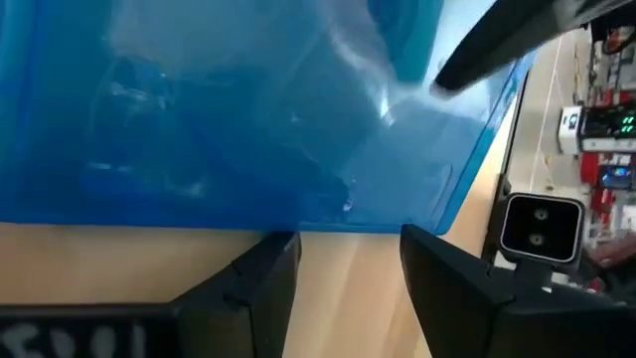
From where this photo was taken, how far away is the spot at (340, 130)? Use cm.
12.2 centimeters.
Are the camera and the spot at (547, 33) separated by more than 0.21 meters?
No.
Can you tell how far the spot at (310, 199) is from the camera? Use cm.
11.7 centimeters.
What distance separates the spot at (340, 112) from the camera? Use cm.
12.0 centimeters.
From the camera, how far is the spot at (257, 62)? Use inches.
3.8 inches.
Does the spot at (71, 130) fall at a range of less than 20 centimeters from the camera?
Yes.
